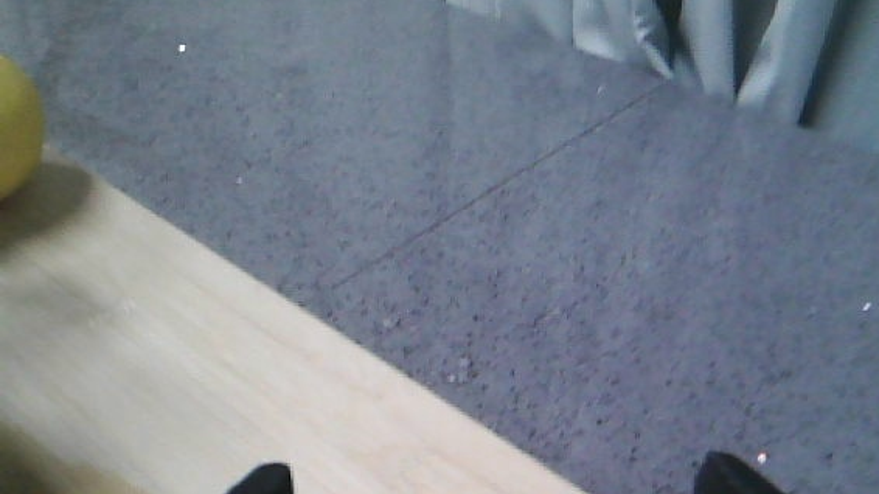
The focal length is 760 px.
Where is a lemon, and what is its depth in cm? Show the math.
Position in the image: (22, 120)
Endpoints: (21, 70), (21, 185)
Span in the image = 185 - 70 = 115 px
Actual span ~ 4.4 cm
Distance from the camera = focal length * actual span / span in the image = 760 * 4.4 / 115 = 29.1 cm
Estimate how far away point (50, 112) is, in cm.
41.5
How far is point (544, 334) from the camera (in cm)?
30.3
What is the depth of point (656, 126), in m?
0.453
